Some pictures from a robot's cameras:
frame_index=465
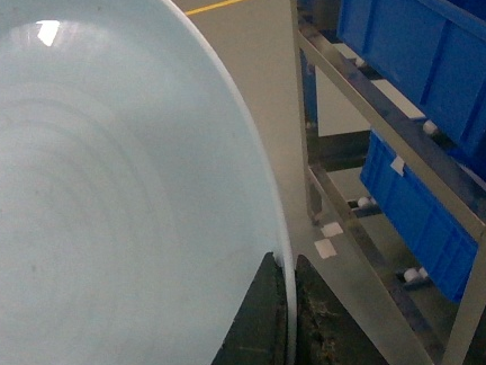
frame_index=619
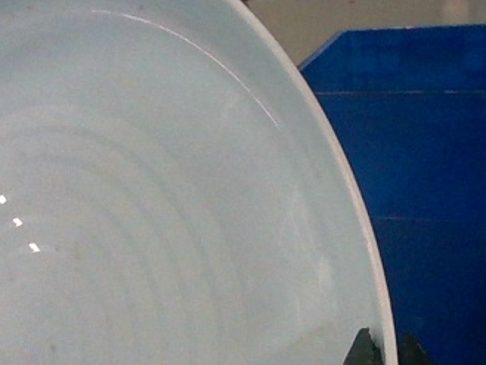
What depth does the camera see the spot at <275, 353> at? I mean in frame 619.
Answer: approx. 10.9cm
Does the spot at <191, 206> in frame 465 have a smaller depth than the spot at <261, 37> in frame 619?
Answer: no
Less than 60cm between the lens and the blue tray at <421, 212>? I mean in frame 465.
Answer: no
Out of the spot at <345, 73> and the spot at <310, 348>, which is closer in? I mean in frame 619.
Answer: the spot at <310, 348>
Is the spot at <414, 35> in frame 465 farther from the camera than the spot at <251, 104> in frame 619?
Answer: yes
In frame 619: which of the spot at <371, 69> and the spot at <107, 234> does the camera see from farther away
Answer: the spot at <371, 69>
